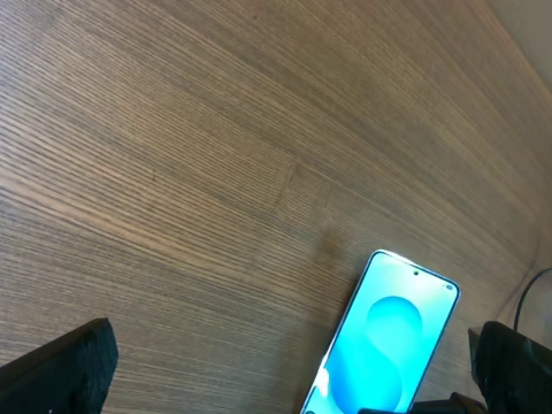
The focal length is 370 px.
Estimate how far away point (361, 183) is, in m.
0.31
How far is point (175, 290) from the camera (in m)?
0.23
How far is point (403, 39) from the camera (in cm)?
34.0
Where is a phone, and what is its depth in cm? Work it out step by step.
Position in the image: (405, 299)
Opposite edges: (337, 328), (425, 367)
Apparent size = √((425 − 337)² + (367 − 328)²) = 96 px
Physical size ≈ 7.0 cm
Depth = focal length × physical size ÷ apparent size = 370 × 7.0 ÷ 96 = 27.0 cm
